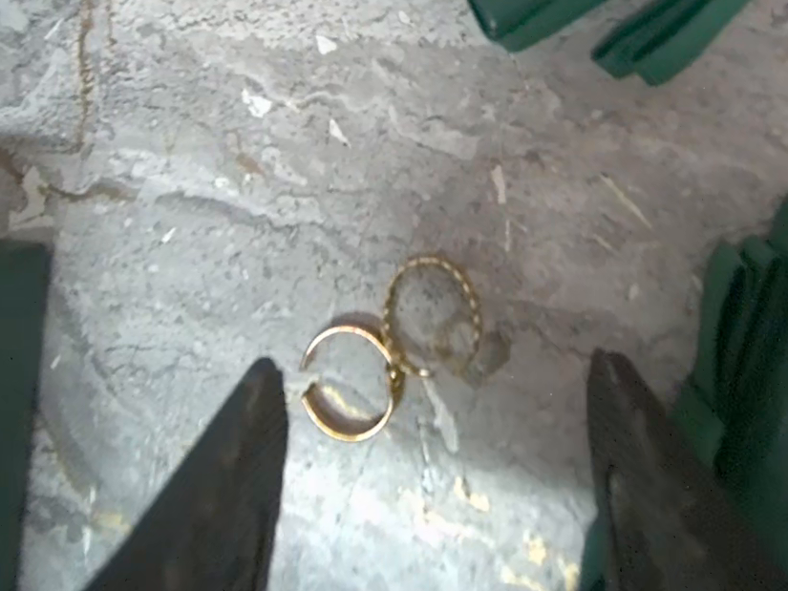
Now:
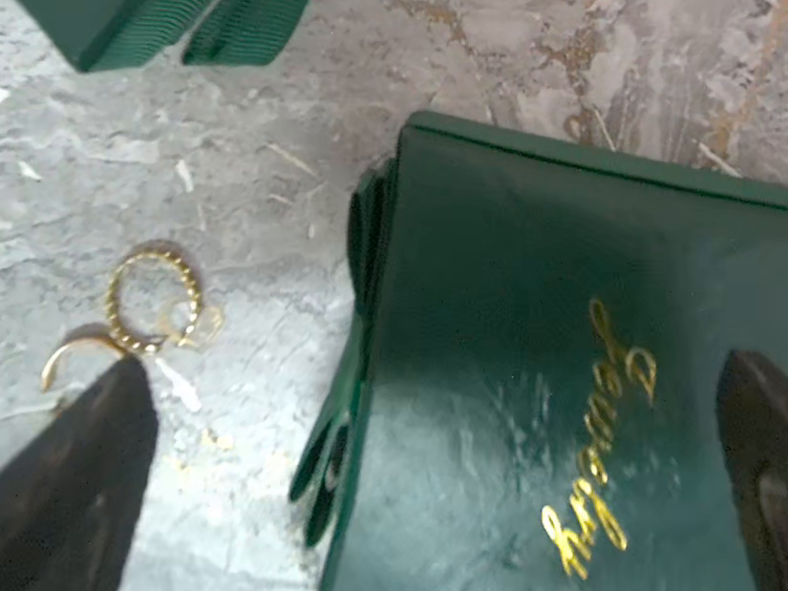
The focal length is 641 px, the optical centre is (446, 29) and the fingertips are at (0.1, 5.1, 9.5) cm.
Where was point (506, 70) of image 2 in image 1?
out of view
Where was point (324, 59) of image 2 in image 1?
[689, 98]
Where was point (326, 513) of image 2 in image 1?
out of view
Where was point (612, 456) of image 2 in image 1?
out of view
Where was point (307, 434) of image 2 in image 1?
[581, 534]
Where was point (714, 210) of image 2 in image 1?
out of view
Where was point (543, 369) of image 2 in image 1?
out of view
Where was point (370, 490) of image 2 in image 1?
out of view
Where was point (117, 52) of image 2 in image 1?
[527, 30]
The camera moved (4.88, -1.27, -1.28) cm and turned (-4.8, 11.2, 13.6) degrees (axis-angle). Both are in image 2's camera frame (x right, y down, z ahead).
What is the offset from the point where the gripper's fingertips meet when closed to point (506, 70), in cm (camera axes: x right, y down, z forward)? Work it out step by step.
In image 1: out of view, so can't triangulate
Depth by eye ~ 13.8 cm
Right of the camera = (x - centre x) * depth / focal length = (506 - 446) * 13.8 / 641 = 1.3 cm
Down from the camera = (y - centre y) * depth / focal length = (70 - 29) * 13.8 / 641 = 0.9 cm
Offset = (right, down, depth) - fingertips = (1.3, 0.9, 13.8) - (0.1, 5.1, 9.5) = (1.2, -4.2, 4.3) cm
If I closed now, would that point be between the fingertips? no
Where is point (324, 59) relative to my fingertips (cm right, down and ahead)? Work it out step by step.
In image 1: (689, 98)
Lens distortion: small
Corrected for the turn = (689, 98) rotated by (4.8, -11.2, -13.6) degrees = (557, 1)
Shift in x = 557 - 324 = 233 px
Pixels from centre = 557 - 446 = 111 px
Depth = (focal length * move right - pixels from centre * move ahead) / shift = (641 * 4.88 - 111 * (-1.28)) / 233 = (3128.08 - (-142.08)) / 233 = 3270.16 / 233 = 14.0 cm
Right of the camera = (x - centre x) * depth / focal length = (324 - 446) * 14.0 / 641 = -2.7 cm
Down from the camera = (y - centre y) * depth / focal length = (59 - 29) * 14.0 / 641 = 0.7 cm
Offset = (right, down, depth) - fingertips = (-2.7, 0.7, 14.0) - (0.1, 5.1, 9.5) = (-2.8, -4.4, 4.5) cm
If I closed now, would that point be between the fingertips? no
